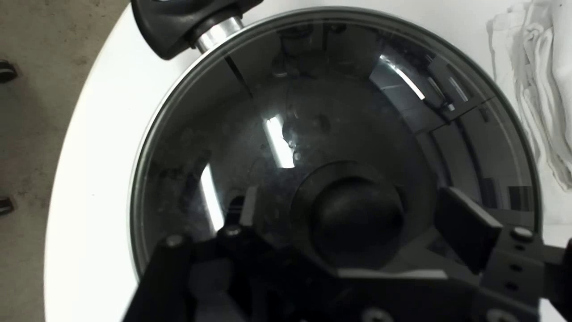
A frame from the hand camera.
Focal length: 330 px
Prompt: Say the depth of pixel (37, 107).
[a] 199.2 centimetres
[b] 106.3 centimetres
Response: [b] 106.3 centimetres

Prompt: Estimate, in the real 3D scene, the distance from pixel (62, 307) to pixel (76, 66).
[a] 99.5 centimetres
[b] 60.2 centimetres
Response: [a] 99.5 centimetres

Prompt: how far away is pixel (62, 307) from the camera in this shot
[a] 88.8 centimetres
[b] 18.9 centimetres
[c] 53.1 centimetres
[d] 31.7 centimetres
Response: [d] 31.7 centimetres

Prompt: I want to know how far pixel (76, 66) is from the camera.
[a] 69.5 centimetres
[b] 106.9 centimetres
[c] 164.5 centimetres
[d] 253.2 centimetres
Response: [b] 106.9 centimetres

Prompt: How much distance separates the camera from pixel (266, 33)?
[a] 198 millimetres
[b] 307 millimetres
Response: [a] 198 millimetres

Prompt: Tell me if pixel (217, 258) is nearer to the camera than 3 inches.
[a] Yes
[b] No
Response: [b] No

